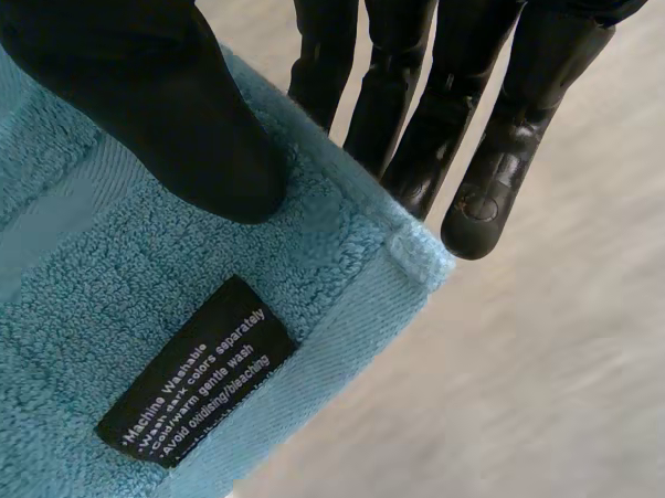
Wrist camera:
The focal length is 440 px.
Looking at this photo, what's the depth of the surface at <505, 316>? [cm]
55.6 centimeters.
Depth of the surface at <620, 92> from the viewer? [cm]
49.9 centimeters.
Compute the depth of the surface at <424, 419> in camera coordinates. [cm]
59.3 centimeters.
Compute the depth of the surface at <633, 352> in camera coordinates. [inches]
21.4 inches.
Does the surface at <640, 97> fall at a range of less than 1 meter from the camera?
Yes.
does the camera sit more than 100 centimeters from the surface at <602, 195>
No.
